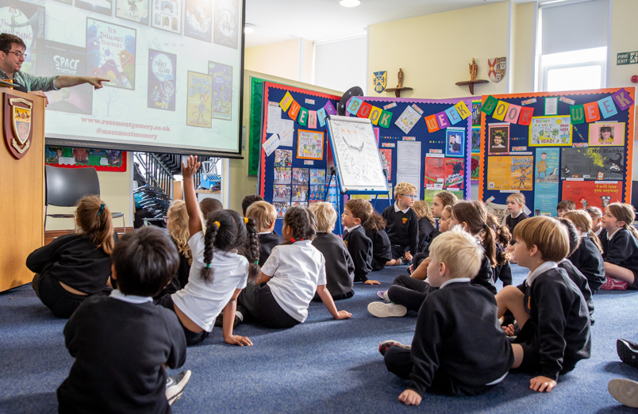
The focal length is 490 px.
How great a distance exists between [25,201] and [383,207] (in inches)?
169

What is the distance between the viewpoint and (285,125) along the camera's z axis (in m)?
5.76

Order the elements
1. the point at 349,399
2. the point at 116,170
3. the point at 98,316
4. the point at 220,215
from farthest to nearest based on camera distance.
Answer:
the point at 116,170 > the point at 220,215 > the point at 349,399 > the point at 98,316

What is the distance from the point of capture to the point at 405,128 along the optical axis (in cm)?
648

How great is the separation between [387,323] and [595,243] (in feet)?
6.24

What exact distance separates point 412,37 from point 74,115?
564 centimetres

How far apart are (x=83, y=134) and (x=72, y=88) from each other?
411 mm

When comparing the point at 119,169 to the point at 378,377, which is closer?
the point at 378,377

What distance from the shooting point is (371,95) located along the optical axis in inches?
344

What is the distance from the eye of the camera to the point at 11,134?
9.71 ft

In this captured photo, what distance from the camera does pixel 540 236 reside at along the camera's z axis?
205 cm

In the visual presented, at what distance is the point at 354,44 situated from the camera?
9067 mm

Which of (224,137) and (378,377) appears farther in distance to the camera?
(224,137)

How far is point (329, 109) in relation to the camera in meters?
6.23

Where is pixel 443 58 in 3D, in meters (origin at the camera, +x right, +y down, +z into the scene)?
(1.97, -2.37, 7.75)

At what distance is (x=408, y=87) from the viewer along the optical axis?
8.12 metres

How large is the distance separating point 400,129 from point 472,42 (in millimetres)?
2195

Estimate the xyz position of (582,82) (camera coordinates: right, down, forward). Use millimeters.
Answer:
(3744, -1769, 7005)

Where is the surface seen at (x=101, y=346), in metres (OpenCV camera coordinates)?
(-0.60, 0.39, 1.34)

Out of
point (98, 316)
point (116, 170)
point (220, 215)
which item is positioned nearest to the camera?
point (98, 316)

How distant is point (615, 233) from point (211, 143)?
12.9ft

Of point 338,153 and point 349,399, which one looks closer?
point 349,399

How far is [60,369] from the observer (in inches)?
77.7
